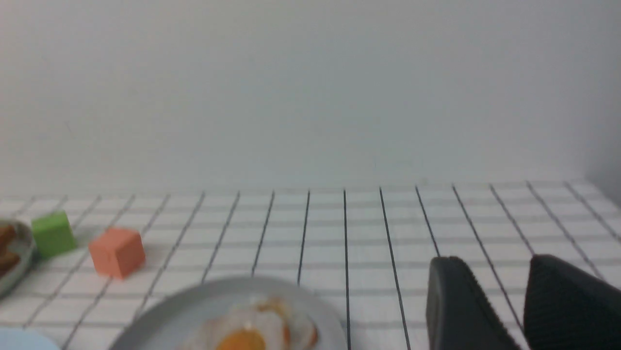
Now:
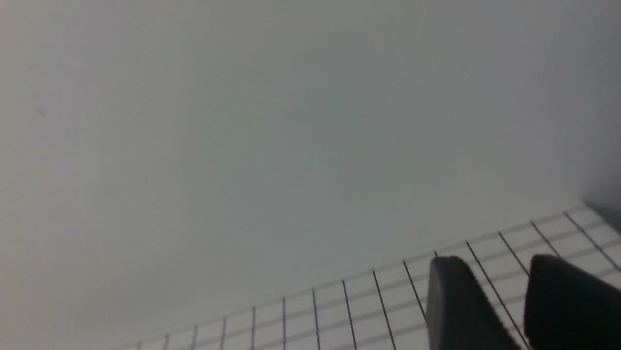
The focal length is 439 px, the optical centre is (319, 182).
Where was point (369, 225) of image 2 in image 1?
[356, 124]
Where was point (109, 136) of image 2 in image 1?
out of view
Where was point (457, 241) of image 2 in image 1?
[442, 179]
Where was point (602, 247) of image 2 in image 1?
[602, 216]
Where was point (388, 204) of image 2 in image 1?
[383, 103]
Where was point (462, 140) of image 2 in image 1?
[485, 48]
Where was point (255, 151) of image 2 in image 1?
out of view
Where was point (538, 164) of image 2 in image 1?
[555, 108]
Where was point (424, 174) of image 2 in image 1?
[433, 77]
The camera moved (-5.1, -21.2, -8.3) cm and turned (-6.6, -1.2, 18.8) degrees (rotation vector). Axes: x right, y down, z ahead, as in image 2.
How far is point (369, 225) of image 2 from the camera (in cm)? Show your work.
Match in image 1: (356, 124)
Lens distortion: small
Corrected for the turn = (356, 124) rotated by (6.6, 1.2, -18.8) degrees = (337, 62)
Disparity in y = 62 - 225 = -163 px
Pixels from centre = 62 - 182 = -120 px
Depth = (focal length * move down - pixels from centre * move ahead) / disparity = (439 * (-21.2) - (-120) * (-8.3)) / (-163) = (-9306.8 - 996) / (-163) = -10302.8 / (-163) = 63.2 cm
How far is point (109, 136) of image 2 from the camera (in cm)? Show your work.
Match in image 1: out of view, so can't triangulate
Estimated depth ~ 53.1 cm
